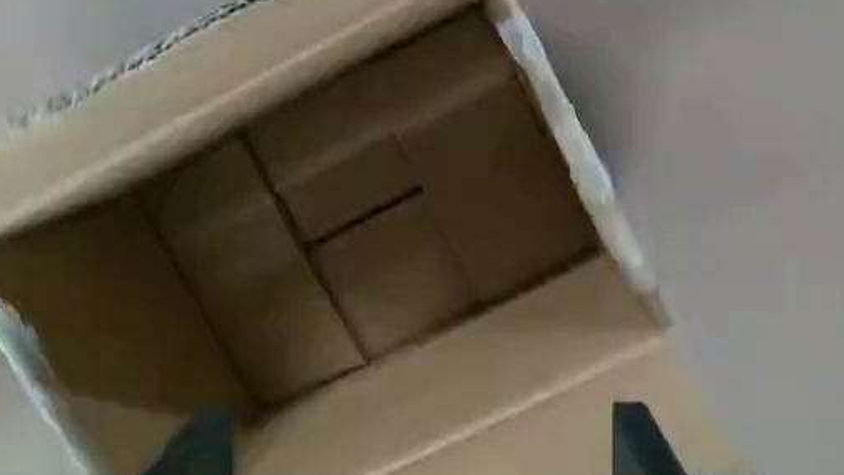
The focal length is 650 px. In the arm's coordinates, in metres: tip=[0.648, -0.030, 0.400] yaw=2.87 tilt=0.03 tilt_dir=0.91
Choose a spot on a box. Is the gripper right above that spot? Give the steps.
Box: at (330, 218)
Going straight down, the gripper lands at: (460, 177)
Gap right in the picture ≈ -0.111 m
Gap up in the picture ≈ -0.035 m
Picture right, in the arm's axes = (cos(yaw), sin(yaw)) = (cos(2.87), sin(2.87)) = (-0.963, 0.268)
Picture up, in the arm's axes = (-sin(yaw), cos(yaw)) = (-0.268, -0.963)
Move = gap right × picture right + gap up × picture up = -0.111 × (-0.963, 0.268) + (-0.035) × (-0.268, -0.963) = (0.116, 0.004) m
New position = tip + move = (0.648, -0.030) + (0.116, 0.004) = (0.764, -0.026) m
Length of the move = √(0.116² + 0.004²) = 0.116 m
Lined up (within 0.02 m)? 0.116 ≥ 0.02, so no
